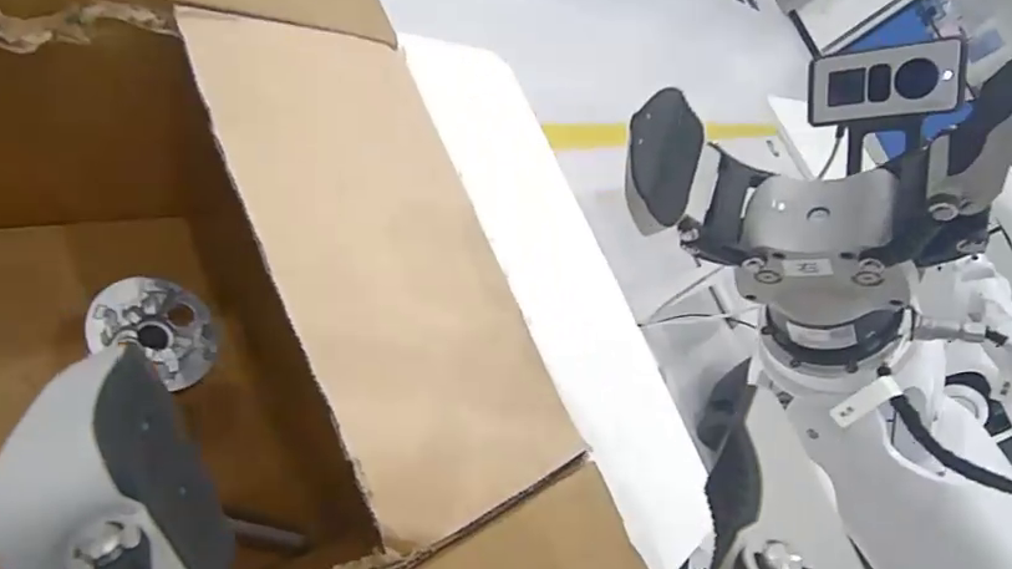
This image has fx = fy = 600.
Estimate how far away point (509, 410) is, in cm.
26.5
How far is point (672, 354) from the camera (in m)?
1.96
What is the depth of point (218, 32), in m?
0.24
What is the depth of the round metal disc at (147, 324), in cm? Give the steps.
Real size: about 6.0 cm
Opposite edges: (93, 298), (215, 358)
Size in pixels = sqrt((215 - 93)^2 + (358 - 298)^2) = 136 px
Distance = focal length * real size / size in pixels = 600 * 6.0 / 136 = 26.5 cm
